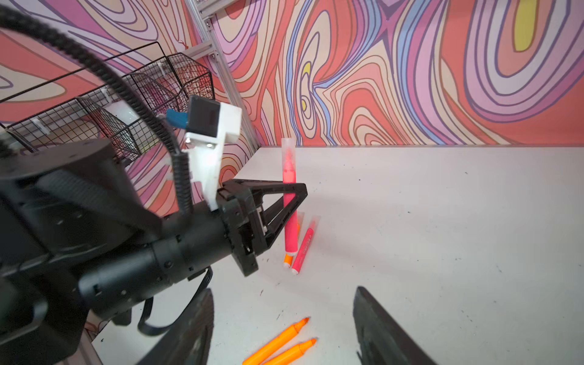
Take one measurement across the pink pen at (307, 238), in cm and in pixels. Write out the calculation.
Real size ≈ 14.4 cm
Edges: (293, 273), (317, 215)
Apparent size = √((317 − 293)² + (273 − 215)²) = 63 px
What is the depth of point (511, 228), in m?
0.34
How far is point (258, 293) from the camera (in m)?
0.40
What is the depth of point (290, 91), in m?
0.69
